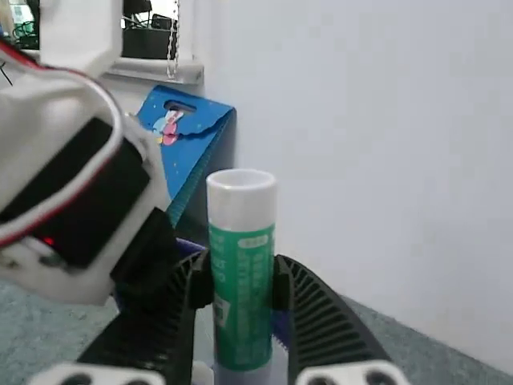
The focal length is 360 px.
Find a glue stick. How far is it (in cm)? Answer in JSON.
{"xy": [241, 313], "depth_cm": 11.1}
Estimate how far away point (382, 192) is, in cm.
42.0
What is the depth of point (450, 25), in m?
0.34
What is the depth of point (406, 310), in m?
0.43
